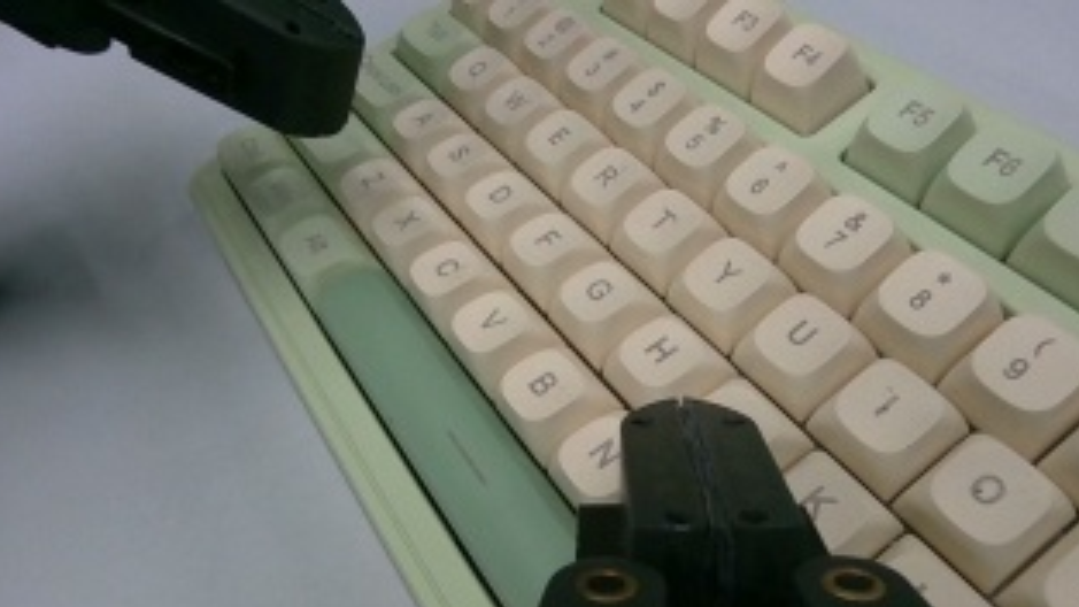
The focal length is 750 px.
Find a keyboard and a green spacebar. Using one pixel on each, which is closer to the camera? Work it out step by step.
Keyboard: pixel (646, 198), depth ~ 14.9 cm
Green spacebar: pixel (508, 512), depth ~ 12.2 cm
Compare the depths: 12.2 < 14.9
Closer: green spacebar
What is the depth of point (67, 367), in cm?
20.3
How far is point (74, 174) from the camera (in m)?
0.254
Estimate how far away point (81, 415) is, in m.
0.192
